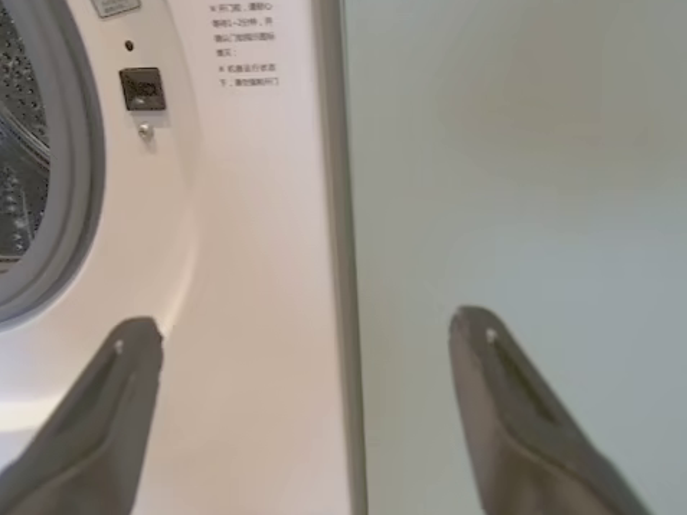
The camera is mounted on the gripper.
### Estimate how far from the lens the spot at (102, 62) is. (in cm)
35.7 cm from the camera.

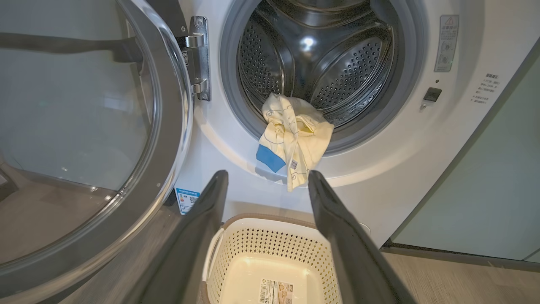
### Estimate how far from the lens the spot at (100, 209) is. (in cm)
27.4 cm from the camera.

